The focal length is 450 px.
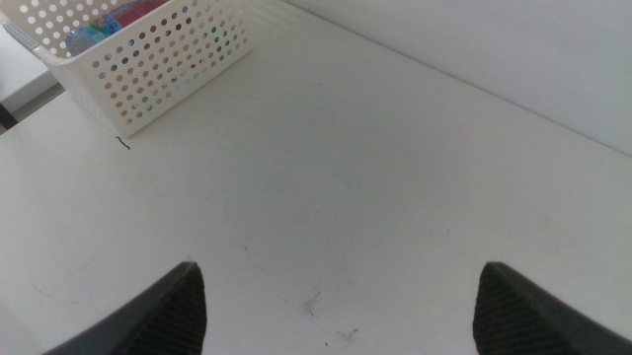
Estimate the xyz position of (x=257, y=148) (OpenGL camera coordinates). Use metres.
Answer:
(-0.067, 0.040, -0.574)

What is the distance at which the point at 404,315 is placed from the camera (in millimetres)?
440

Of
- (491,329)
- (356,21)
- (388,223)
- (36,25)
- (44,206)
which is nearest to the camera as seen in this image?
(491,329)

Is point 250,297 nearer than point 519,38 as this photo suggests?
Yes

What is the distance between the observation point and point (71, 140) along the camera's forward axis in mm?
599

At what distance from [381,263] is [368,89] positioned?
26.5 centimetres

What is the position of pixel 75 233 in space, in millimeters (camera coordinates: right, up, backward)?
(-269, -62, -515)

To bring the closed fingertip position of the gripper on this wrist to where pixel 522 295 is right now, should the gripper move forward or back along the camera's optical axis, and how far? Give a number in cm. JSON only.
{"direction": "back", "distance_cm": 2.4}

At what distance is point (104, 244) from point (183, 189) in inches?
4.15

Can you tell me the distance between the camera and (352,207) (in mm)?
514

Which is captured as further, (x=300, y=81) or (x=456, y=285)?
(x=300, y=81)

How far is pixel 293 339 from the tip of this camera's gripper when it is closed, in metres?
0.34

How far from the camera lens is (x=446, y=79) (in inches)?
24.73

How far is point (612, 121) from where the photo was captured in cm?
50.9

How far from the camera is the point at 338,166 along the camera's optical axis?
0.55 metres

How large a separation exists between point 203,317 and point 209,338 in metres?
0.34

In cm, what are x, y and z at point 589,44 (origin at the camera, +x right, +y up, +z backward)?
(29.2, 14.1, -46.7)

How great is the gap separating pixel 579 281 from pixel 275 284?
1.008ft

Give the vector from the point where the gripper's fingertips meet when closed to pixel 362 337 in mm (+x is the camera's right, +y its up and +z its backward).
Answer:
(44, -120, -310)

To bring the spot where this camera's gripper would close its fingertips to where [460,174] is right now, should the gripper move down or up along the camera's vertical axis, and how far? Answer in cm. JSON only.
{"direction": "up", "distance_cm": 3.9}

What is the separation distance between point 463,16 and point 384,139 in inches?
6.85

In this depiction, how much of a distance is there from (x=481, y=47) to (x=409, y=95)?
0.11 metres

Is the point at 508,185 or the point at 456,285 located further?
the point at 508,185

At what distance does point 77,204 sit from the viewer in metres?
0.54

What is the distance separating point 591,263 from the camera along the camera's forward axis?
46.0 centimetres

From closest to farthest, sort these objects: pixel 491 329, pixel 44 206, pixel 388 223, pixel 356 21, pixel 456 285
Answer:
pixel 491 329, pixel 456 285, pixel 388 223, pixel 44 206, pixel 356 21

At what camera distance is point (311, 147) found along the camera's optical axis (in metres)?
0.57
